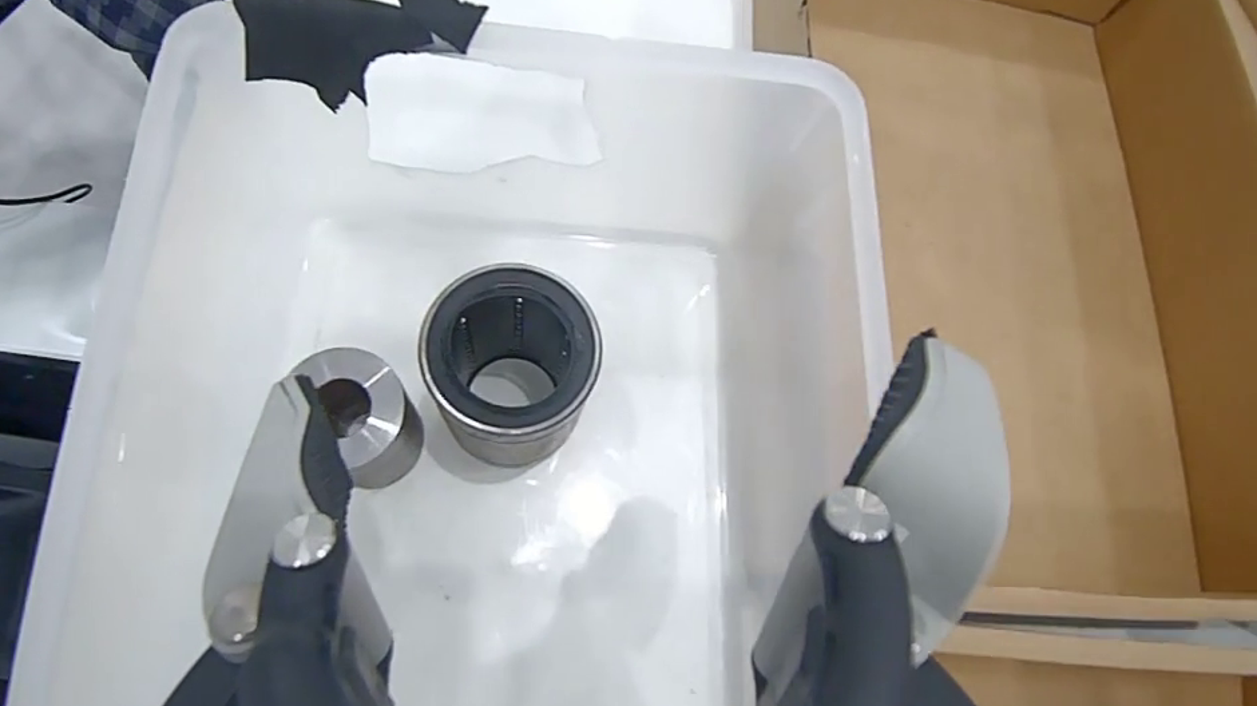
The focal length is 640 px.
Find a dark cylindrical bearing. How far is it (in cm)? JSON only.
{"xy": [518, 326], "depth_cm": 21.0}
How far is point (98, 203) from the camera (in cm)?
55.5
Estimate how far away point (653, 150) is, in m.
0.219
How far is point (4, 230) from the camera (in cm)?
47.5
